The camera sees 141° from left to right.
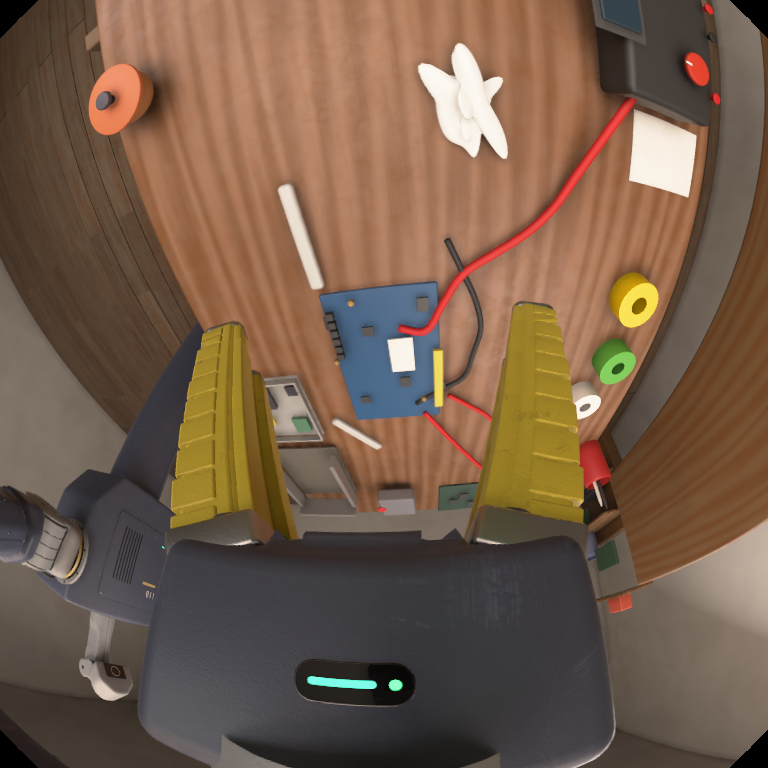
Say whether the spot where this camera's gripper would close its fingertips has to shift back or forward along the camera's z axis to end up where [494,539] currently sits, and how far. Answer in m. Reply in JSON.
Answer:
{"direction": "back", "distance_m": 0.094}

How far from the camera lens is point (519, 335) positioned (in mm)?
107

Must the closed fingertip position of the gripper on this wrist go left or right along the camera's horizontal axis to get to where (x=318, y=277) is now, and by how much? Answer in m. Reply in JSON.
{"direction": "left", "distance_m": 0.112}

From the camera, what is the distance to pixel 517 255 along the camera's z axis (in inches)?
19.22

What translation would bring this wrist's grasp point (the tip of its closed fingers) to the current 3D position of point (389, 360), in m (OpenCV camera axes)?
(0.015, -0.032, 0.522)

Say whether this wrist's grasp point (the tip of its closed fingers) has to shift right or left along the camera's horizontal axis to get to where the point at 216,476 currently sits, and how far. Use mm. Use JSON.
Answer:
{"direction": "left", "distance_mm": 40}

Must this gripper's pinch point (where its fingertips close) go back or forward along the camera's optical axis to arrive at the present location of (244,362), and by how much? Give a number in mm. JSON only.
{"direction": "back", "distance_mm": 34}

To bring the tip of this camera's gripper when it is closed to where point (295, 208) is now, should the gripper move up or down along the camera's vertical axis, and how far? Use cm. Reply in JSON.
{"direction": "up", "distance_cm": 25.8}

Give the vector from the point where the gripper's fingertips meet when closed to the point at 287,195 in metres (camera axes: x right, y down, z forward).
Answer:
(-0.147, -0.274, 0.260)

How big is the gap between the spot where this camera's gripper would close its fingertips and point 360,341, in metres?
0.49

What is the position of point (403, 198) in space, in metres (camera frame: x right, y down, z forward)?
(0.031, -0.291, 0.428)

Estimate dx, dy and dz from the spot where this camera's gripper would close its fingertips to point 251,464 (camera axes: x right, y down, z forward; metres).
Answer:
(-0.032, 0.039, -0.070)

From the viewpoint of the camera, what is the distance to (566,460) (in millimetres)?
65

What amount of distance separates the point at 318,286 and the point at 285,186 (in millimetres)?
189

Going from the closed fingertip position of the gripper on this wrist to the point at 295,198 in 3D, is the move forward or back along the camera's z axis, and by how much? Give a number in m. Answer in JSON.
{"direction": "forward", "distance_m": 0.268}

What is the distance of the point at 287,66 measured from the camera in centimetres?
26.2

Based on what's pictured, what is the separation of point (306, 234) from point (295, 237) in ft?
0.06

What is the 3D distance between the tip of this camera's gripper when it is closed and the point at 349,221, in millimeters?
401

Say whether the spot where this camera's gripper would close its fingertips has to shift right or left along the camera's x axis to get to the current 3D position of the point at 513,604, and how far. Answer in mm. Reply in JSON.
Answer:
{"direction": "right", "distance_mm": 25}

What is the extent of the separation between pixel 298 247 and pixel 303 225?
4.0cm
